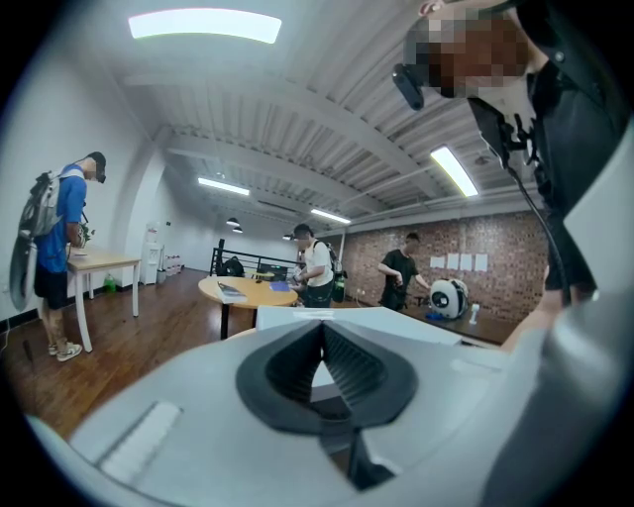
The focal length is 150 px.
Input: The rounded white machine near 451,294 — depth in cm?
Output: 107 cm.
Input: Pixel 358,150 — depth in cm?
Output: 214 cm.
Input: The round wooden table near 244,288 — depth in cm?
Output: 136 cm.
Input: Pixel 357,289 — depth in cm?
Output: 463 cm.
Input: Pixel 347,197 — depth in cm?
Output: 333 cm.
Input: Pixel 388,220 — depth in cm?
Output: 403 cm.
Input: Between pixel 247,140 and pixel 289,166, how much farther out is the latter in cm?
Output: 60 cm.
